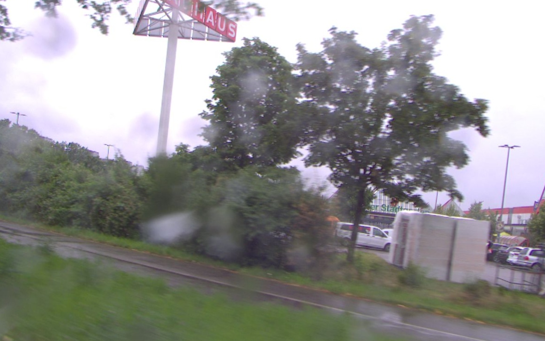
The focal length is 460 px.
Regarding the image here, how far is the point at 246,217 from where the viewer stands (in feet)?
38.6

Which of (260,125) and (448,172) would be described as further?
(260,125)

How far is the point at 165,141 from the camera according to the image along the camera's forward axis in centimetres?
4510

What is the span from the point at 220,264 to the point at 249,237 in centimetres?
111

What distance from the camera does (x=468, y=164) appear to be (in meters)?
17.5

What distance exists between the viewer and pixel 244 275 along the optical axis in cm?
1111

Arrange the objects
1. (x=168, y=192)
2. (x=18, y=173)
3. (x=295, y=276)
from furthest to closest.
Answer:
(x=18, y=173)
(x=168, y=192)
(x=295, y=276)

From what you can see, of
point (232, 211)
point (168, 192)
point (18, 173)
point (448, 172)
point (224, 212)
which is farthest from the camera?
point (18, 173)

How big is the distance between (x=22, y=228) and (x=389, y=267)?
48.3 ft

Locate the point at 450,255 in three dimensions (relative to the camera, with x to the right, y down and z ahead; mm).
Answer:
(7013, 3216, 17712)

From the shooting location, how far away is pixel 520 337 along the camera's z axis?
786 cm

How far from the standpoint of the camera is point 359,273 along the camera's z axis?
1135cm

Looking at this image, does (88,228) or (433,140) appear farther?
(88,228)

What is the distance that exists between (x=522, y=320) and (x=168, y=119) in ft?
133

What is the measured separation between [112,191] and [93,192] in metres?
1.03

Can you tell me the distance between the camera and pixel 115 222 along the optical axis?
15339 mm

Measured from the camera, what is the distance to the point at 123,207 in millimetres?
15732

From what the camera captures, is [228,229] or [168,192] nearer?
[228,229]

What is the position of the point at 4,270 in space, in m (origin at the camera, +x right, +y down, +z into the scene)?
(-3.37, 1.21, 5.64)

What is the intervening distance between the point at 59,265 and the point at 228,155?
15.1 metres

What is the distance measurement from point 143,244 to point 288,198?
4.91 meters

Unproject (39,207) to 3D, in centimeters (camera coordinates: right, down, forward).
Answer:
(-935, 142, 1828)

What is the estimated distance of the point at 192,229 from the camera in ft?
43.0
